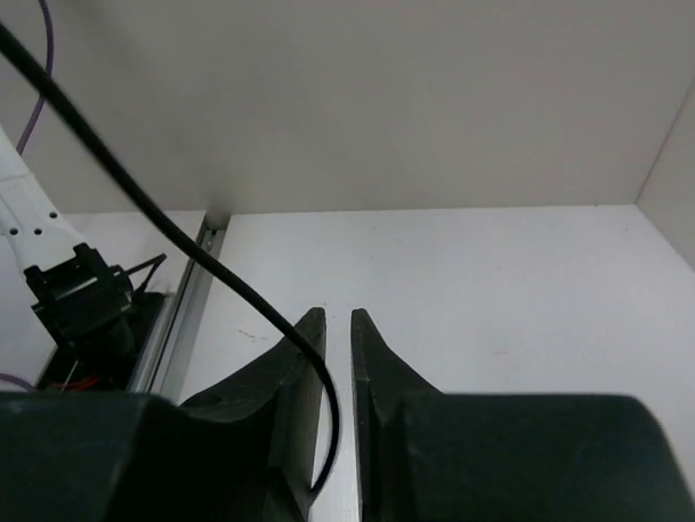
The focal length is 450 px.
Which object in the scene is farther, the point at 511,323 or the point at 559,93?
the point at 559,93

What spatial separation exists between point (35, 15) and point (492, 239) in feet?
2.217

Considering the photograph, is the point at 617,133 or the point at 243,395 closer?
the point at 243,395

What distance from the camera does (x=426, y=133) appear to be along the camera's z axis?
0.659 metres

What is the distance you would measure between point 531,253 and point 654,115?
0.880 feet

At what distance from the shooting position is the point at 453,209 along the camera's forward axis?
755 mm

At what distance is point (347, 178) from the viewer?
2.334 feet

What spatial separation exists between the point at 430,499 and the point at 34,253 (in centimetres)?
49.9

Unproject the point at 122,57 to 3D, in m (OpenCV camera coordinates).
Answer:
(-0.293, -0.265, 0.582)

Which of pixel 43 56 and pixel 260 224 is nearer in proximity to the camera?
pixel 43 56

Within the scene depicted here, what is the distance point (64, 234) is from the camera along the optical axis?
440mm

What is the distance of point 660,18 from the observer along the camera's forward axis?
554 mm

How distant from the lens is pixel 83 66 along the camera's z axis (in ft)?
1.934

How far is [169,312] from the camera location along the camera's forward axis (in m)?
0.594

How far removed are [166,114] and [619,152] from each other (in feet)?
2.241

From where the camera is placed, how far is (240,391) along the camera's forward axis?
80mm

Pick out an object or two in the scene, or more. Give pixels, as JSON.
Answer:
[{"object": "cable", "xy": [145, 202]}]

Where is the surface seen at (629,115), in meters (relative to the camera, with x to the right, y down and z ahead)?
(0.414, -0.213, 0.644)
